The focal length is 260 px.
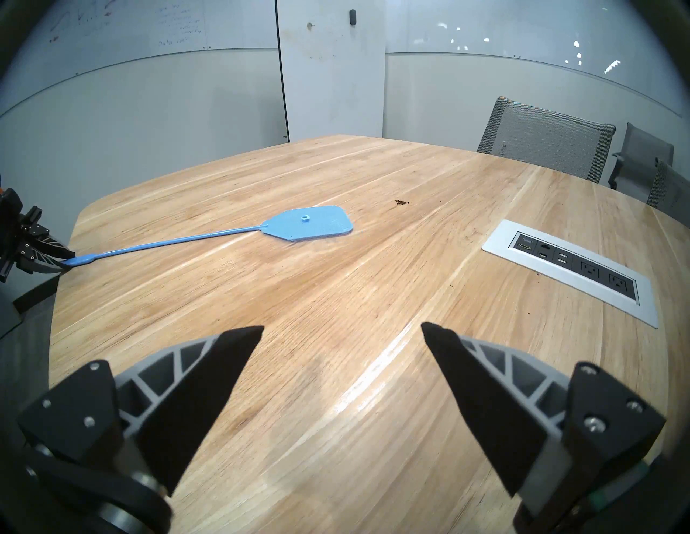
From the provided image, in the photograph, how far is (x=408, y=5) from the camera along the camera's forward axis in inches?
79.65

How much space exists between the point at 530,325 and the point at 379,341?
0.490ft

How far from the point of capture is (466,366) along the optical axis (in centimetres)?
7.7

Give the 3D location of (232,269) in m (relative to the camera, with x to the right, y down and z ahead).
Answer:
(-0.133, 0.009, 0.316)

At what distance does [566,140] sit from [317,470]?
1.080 meters

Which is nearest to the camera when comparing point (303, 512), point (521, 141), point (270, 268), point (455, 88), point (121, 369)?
point (303, 512)

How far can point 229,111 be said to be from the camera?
73.26 inches

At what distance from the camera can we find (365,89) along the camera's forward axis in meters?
2.292

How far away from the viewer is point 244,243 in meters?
0.363

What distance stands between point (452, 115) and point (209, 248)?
2.675 meters

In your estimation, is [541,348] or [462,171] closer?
[541,348]

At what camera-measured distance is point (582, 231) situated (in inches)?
14.96

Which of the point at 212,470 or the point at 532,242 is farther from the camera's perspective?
the point at 532,242

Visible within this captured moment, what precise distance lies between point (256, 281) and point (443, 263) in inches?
8.80

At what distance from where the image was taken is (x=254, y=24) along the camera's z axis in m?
1.654

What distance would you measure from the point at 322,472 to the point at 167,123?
2167 millimetres

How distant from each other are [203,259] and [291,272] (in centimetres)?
12.7

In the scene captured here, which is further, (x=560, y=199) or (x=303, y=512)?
(x=560, y=199)

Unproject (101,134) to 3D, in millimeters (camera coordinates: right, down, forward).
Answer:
(-1510, -806, 1338)

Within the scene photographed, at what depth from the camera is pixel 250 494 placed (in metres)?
0.133

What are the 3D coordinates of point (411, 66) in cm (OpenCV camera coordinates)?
(68.5, -190.9, 233.3)

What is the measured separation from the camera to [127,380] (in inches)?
2.45

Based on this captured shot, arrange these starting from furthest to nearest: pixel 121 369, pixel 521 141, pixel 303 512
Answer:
pixel 521 141, pixel 121 369, pixel 303 512
